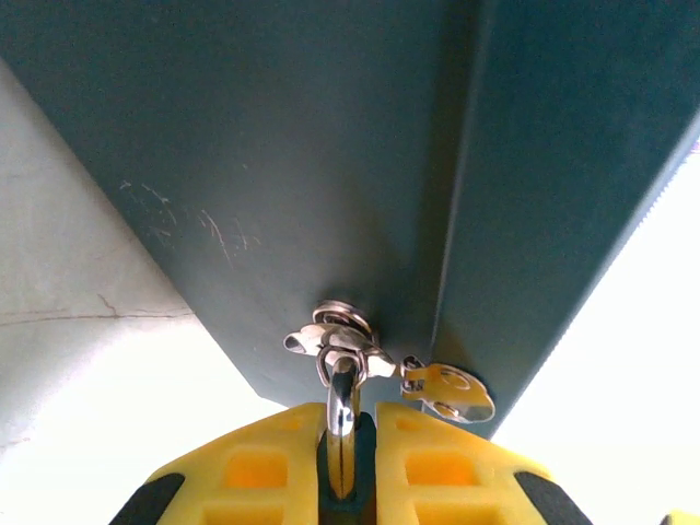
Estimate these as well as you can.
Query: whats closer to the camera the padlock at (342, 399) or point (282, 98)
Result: The nearer one is point (282, 98).
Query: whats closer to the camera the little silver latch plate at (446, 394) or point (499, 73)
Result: The nearer one is point (499, 73).
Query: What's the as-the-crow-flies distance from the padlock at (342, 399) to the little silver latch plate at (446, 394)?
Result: 2.5 centimeters
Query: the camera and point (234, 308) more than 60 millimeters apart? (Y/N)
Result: Y.
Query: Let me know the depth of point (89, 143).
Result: 6.5 centimeters.
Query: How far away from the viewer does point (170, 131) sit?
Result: About 5.6 centimeters from the camera.
